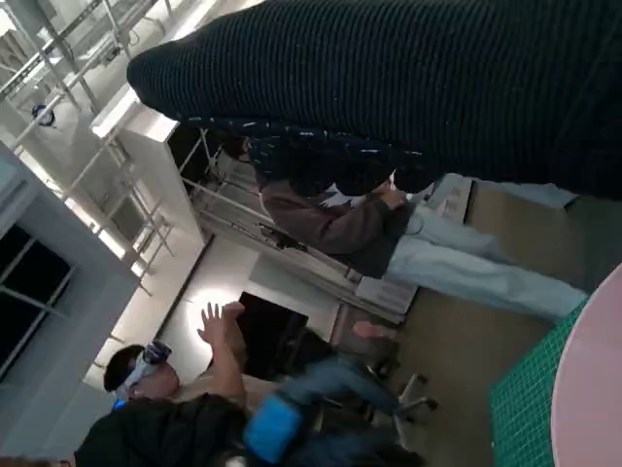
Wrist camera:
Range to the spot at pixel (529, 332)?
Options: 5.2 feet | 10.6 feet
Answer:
5.2 feet
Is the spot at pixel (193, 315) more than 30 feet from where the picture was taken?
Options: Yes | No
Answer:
No
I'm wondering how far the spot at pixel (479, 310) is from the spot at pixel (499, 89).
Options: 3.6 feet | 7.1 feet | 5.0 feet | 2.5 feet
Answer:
7.1 feet
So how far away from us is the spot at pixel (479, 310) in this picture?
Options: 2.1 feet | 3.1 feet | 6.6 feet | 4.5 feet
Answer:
6.6 feet
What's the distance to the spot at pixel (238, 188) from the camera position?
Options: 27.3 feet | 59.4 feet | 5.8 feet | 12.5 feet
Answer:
12.5 feet
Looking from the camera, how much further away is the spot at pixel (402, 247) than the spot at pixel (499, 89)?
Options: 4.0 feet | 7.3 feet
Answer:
4.0 feet
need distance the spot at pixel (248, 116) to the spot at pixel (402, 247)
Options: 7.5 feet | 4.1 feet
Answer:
4.1 feet
